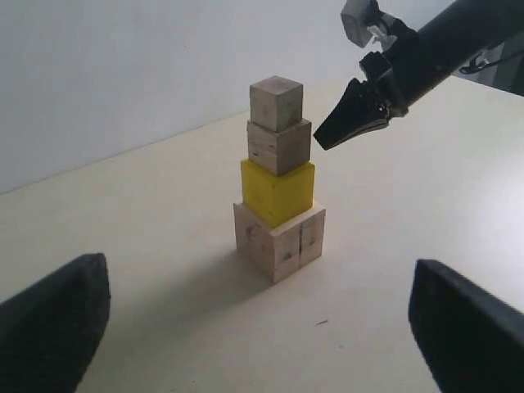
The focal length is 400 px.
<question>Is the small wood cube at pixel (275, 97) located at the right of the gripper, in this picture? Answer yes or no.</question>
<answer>Yes</answer>
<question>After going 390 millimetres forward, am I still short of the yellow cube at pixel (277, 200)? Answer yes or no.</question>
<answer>No</answer>
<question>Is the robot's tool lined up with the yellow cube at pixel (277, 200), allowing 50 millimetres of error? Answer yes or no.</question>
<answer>No</answer>
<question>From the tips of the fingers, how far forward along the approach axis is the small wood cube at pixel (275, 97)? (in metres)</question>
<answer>Approx. 0.283 metres</answer>
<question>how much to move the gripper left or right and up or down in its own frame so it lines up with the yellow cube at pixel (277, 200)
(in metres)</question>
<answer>Right: 0.016 metres; down: 0.100 metres</answer>
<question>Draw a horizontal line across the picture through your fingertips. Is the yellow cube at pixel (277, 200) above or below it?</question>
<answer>Above</answer>
